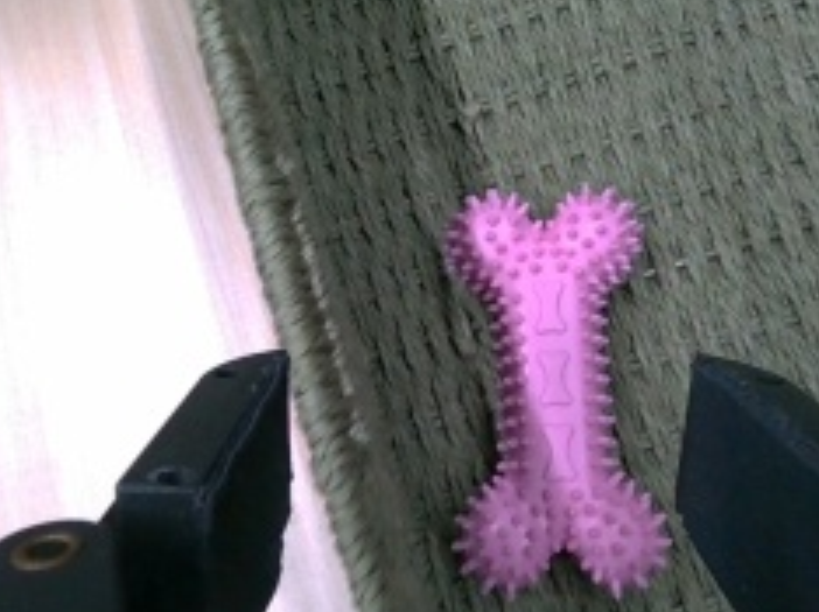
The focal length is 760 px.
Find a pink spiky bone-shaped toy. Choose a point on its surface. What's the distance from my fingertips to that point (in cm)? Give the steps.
Where the fingertips would meet: at (472, 393), depth ≈ 11.2 cm
Pink spiky bone-shaped toy: at (558, 393), depth ≈ 21.1 cm
Ahead = object depth - fingertip depth = 21.1 - 11.2 = 9.9 cm
Right of the fingertips ≈ 3.2 cm
Down from the fingertips ≈ 0.6 cm
Total distance = sqrt(ahead^2 + right^2 + down^2) = sqrt(9.9^2 + 3.2^2 + 0.6^2) = 10.4 cm
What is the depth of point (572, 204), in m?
0.222
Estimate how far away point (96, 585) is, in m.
0.061
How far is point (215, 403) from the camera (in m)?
0.087
